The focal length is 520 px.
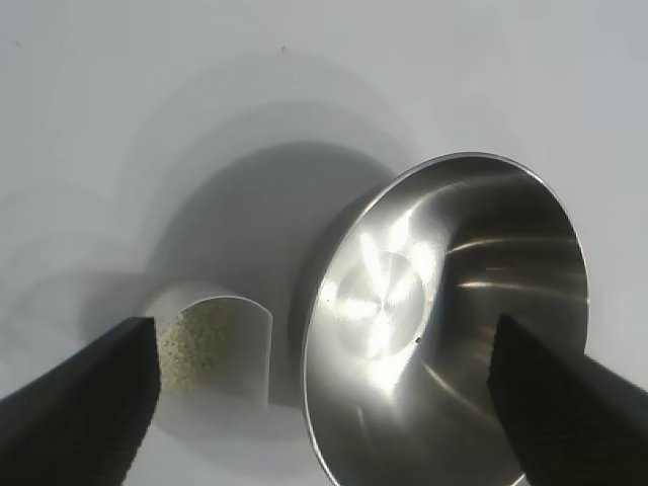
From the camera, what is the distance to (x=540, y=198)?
0.310m

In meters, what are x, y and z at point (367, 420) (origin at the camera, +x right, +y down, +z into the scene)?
(0.025, 0.128, 0.349)

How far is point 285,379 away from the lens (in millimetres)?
356

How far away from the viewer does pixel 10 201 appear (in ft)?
0.901

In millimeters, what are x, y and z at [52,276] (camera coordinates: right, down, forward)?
(-152, 26, 288)

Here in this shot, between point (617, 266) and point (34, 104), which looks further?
point (617, 266)

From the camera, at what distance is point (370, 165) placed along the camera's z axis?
14.44 inches

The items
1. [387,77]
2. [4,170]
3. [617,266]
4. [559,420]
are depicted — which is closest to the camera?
[559,420]

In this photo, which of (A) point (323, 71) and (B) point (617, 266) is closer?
(A) point (323, 71)

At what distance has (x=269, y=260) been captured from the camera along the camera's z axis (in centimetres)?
34.3

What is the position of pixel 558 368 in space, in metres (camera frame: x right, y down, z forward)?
(0.041, 0.025, 0.093)

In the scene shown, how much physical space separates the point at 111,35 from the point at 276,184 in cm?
12.6

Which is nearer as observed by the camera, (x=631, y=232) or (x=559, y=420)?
(x=559, y=420)

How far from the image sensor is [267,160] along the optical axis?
1.094ft

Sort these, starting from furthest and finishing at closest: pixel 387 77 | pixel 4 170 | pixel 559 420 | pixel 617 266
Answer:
pixel 617 266, pixel 387 77, pixel 4 170, pixel 559 420

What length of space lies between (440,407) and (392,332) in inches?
2.35

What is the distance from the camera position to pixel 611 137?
48.0 cm

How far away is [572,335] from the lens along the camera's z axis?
332 mm

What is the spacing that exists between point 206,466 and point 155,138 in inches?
8.24

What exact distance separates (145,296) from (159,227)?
4.2 cm

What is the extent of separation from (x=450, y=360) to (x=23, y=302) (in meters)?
0.273

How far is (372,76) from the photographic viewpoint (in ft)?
1.175

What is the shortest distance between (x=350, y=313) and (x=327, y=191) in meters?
0.085
